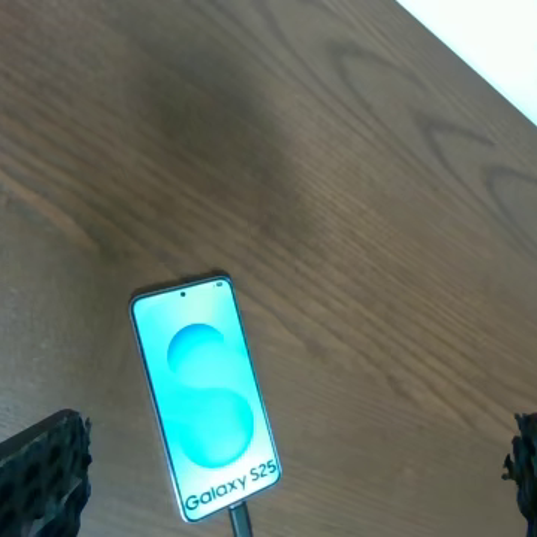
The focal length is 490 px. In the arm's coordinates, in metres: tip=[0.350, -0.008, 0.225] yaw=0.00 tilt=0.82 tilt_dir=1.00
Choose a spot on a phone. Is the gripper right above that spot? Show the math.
Phone: at (187, 321)
Spot straight below the gripper: (104, 391)
Offset right in the picture ≈ 0.046 m
Offset up in the picture ≈ 0.044 m
Picture right, in the arm's axes = (cos(yaw), sin(yaw)) = (cos(0.00), sin(0.00)) = (1.000, 0.000)
Picture up, in the arm's axes = (-sin(yaw), cos(yaw)) = (0.000, 1.000)
Move = offset right · picture right + offset up · picture up = 0.046 · (1.000, 0.000) + 0.044 · (0.000, 1.000) = (0.046, 0.044) m
New position = tip + move = (0.350, -0.008) + (0.046, 0.044) = (0.396, 0.036) m
Distance to move = √(0.046² + 0.044²) = 0.064 m
Lined up (within 0.02 m)? 0.064 ≥ 0.02, so no
